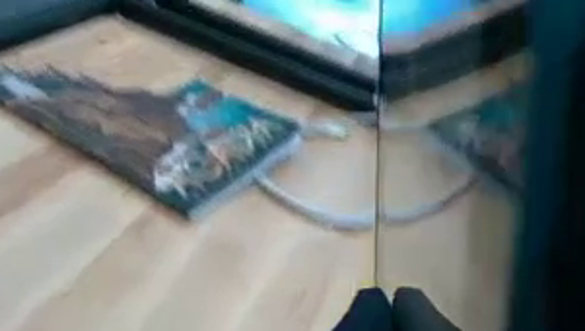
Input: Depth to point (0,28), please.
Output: roughly 55.3 centimeters
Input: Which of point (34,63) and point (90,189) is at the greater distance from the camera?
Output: point (34,63)
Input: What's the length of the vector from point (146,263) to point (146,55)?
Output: roughly 27.4 centimeters
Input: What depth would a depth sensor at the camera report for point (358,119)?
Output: roughly 63.0 centimeters
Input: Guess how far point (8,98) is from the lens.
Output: roughly 48.0 centimeters
